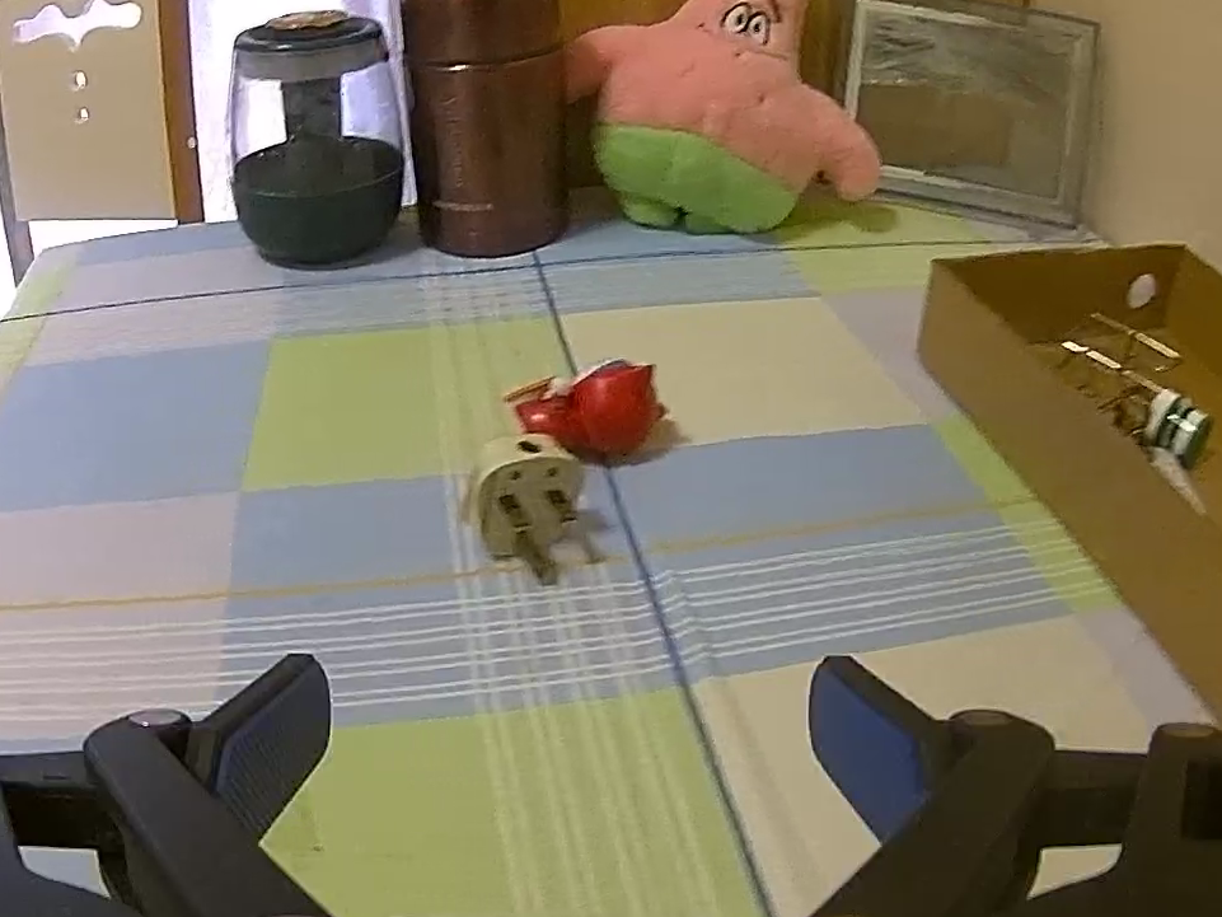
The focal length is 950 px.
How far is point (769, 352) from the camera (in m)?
0.539
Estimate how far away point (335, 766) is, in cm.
31.4
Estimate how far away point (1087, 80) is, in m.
0.633
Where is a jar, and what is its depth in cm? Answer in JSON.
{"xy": [318, 168], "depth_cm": 61.1}
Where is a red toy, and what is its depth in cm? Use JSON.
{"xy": [600, 415], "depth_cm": 44.0}
